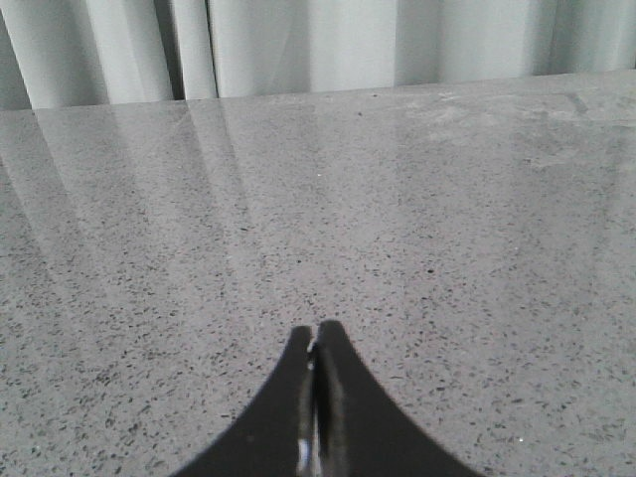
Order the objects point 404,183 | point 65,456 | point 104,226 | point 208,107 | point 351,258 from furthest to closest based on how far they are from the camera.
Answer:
point 208,107 > point 404,183 > point 104,226 > point 351,258 > point 65,456

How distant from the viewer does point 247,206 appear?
35.6 centimetres

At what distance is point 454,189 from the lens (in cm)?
35.4

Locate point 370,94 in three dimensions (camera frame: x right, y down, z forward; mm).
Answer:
(68, -163, 604)

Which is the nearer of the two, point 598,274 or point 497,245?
point 598,274

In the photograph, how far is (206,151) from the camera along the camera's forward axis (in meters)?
0.467

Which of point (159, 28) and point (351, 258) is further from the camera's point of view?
point (159, 28)

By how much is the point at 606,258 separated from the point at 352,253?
5.37 inches

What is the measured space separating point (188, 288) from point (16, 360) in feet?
0.278

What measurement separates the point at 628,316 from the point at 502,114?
314mm

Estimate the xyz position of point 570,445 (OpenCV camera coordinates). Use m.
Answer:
(0.088, 0.075, 0.170)

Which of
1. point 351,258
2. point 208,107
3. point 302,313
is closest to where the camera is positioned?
point 302,313

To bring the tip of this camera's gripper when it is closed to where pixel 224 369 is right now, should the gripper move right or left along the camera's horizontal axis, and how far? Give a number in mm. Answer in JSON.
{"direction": "left", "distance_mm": 43}

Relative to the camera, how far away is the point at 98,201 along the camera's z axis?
1.255ft

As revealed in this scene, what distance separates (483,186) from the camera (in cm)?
35.4

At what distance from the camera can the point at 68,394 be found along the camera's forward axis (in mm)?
209

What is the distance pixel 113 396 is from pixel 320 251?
13.5cm

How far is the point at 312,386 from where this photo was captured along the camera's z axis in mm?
87

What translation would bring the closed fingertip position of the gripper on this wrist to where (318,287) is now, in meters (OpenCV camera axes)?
(-0.001, 0.001, 0.145)

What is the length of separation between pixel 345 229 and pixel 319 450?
0.224 metres

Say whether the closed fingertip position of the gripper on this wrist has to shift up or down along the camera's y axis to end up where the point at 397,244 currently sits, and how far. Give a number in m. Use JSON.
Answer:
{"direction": "up", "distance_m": 0.021}

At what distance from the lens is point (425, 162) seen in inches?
15.80

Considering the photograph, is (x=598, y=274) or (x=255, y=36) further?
(x=255, y=36)

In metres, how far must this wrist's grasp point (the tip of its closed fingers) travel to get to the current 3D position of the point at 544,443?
0.104

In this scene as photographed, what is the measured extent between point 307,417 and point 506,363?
155 millimetres

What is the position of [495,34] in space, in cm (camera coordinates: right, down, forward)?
(21.9, -23.4, 59.8)

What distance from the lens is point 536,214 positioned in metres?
0.313
